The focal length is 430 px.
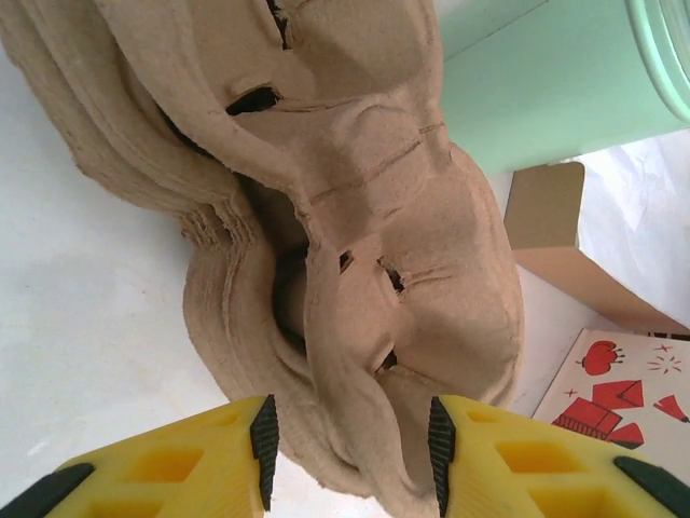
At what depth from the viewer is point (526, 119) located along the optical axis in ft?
0.662

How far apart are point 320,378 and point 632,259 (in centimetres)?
31.0

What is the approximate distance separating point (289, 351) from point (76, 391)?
4.29 inches

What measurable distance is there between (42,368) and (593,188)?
335mm

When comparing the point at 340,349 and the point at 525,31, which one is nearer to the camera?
the point at 340,349

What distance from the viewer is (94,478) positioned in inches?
2.36

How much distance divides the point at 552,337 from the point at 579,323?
42 mm

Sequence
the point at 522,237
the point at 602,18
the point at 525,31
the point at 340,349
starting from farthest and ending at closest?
the point at 522,237 → the point at 525,31 → the point at 602,18 → the point at 340,349

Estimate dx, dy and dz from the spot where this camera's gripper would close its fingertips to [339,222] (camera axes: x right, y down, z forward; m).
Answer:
(-0.003, -0.044, 0.020)

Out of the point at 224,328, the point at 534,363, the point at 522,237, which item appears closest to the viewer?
the point at 224,328

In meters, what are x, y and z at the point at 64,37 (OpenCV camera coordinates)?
(-0.060, -0.047, 0.089)

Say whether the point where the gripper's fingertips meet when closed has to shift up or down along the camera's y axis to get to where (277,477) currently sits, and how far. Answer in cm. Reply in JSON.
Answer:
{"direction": "down", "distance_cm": 7.5}

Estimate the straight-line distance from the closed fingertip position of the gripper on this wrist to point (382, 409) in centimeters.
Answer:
1.6

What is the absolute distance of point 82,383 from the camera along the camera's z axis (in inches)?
6.63

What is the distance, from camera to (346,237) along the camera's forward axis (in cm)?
11.6

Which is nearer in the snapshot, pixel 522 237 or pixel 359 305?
pixel 359 305

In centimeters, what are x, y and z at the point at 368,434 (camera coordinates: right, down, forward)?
(0.6, 4.4, 10.5)

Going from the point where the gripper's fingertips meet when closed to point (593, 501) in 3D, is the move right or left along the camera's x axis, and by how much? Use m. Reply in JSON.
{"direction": "right", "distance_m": 0.032}

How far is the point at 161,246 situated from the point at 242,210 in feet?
0.301

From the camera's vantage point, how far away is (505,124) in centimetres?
21.2

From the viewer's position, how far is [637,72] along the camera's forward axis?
158 mm

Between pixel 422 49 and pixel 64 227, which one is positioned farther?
pixel 64 227

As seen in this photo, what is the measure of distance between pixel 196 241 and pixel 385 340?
8.4 cm

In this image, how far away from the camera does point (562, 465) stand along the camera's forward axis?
2.58 inches

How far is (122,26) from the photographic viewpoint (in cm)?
7.5

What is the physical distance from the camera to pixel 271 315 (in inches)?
4.56

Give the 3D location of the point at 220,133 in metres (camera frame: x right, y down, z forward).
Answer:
(-0.025, -0.025, 0.085)
